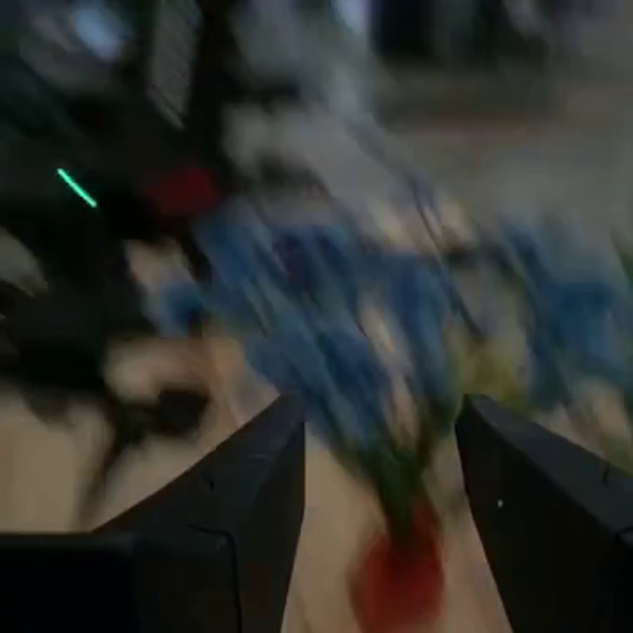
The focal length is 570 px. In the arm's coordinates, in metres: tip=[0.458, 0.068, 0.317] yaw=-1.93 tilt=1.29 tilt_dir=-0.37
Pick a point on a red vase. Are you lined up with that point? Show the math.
Red vase: at (392, 572)
Spot straight below the gripper: below the image
Gap right in the image ~ 0.046 m
Gap up in the image ~ 0.149 m
Image right, in the arm's axes = (cos(yaw), sin(yaw)) = (cos(-1.93), sin(-1.93)) = (-0.352, -0.936)
Image up, in the arm's axes = (-sin(yaw), cos(yaw)) = (0.936, -0.352)
Move = gap right * image right + gap up * image up = 0.046 * (-0.352, -0.936) + 0.149 * (0.936, -0.352) = (0.123, -0.096) m
New position = tip + move = (0.458, 0.068) + (0.123, -0.096) = (0.581, -0.028) m
Length of the move = sqrt(0.123**2 + (-0.096)**2) = 0.156 m
Lined up (within 0.02 m)? 0.156 >= 0.02, so no
